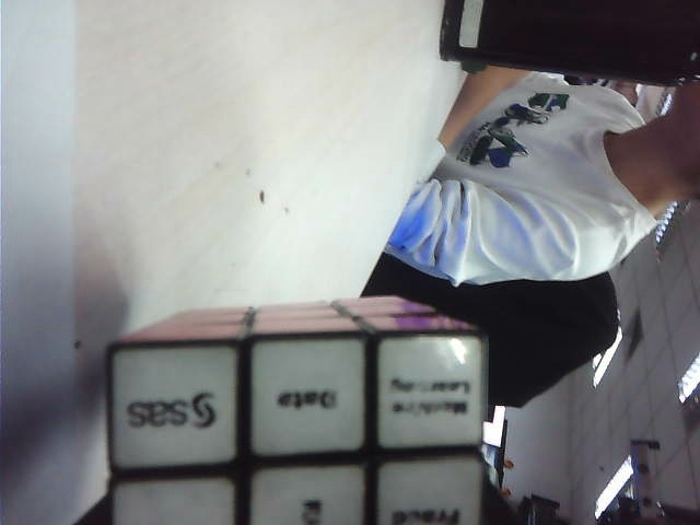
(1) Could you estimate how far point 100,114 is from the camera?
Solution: 9.9cm
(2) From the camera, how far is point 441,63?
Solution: 48.3cm
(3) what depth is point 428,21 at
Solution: 38.3cm
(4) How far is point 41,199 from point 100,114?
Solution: 2.1cm
